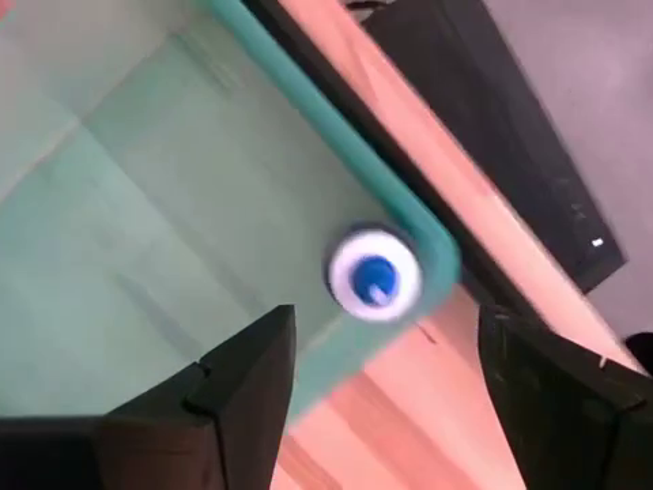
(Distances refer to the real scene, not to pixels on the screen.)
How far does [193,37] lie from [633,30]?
113.2cm

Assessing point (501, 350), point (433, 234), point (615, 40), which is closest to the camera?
point (501, 350)

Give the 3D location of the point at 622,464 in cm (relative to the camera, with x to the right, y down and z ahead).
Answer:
(3.9, 2.9, 5.6)

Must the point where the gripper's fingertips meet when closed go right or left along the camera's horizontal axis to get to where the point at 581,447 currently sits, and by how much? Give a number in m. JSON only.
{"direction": "right", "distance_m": 0.022}

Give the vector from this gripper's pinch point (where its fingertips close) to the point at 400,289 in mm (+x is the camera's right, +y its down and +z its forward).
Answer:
(8, -5, 33)

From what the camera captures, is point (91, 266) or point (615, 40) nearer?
point (91, 266)

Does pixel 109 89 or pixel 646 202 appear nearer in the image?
pixel 109 89

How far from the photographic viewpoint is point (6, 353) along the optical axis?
0.822ft

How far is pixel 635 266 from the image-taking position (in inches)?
39.51

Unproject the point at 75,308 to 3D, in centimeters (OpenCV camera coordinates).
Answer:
(-13.7, 3.5, 24.6)

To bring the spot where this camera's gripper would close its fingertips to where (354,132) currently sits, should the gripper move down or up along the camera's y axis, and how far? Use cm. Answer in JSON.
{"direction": "up", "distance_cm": 7.2}

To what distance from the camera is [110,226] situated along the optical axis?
0.240 meters

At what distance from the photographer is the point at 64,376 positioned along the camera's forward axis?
25.0 cm

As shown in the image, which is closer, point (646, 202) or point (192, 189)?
point (192, 189)

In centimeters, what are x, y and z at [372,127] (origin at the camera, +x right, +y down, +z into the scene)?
(2.3, -5.7, 21.4)

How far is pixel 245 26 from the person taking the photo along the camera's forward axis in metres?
0.217

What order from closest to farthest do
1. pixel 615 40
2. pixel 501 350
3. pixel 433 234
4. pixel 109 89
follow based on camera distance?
pixel 501 350
pixel 433 234
pixel 109 89
pixel 615 40

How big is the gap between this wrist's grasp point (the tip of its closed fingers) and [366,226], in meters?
0.126

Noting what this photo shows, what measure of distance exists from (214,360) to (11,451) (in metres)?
0.040

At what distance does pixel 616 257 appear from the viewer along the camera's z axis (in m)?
0.569

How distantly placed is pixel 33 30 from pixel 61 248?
0.114m

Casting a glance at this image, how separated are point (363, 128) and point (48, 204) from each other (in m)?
0.173

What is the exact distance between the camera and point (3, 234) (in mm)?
245

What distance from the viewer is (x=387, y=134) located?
0.217 meters

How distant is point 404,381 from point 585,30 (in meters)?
1.080

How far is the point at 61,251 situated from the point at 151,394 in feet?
0.705

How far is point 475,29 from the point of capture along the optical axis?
54.9 cm
